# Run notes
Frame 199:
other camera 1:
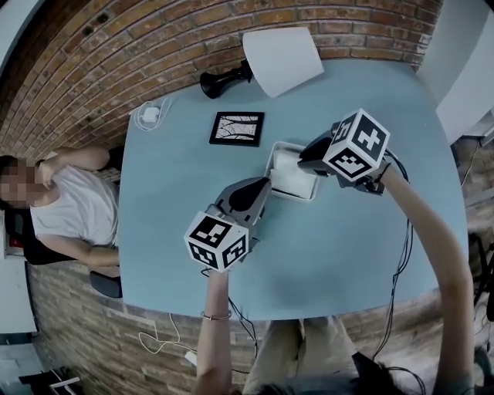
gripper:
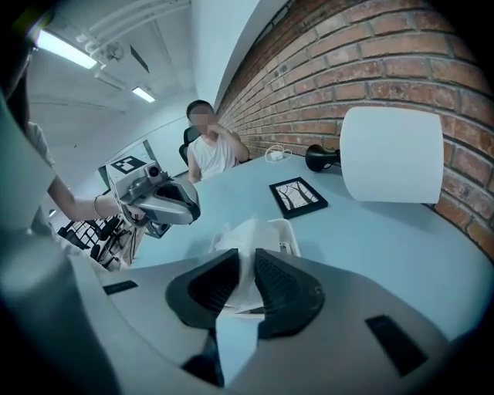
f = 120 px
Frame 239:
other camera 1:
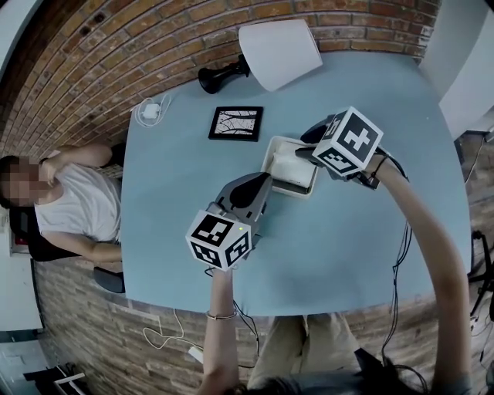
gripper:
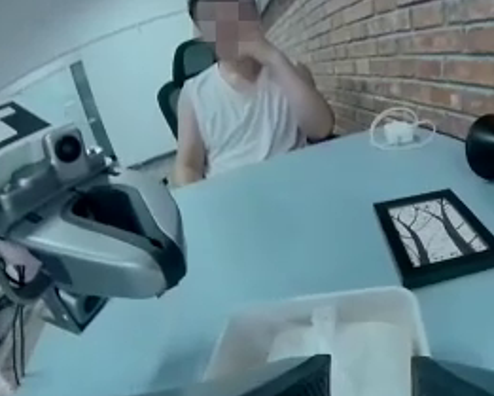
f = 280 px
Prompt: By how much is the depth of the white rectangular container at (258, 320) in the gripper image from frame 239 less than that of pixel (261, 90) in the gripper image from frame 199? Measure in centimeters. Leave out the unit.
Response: 40.2

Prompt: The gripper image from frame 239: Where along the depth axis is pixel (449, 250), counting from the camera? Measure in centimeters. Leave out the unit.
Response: 22.8

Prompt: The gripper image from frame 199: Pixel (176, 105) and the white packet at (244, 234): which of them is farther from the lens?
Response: pixel (176, 105)

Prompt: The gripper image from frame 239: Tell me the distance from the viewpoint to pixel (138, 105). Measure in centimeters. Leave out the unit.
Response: 451.4

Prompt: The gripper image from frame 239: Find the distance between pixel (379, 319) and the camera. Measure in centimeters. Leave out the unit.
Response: 16.4

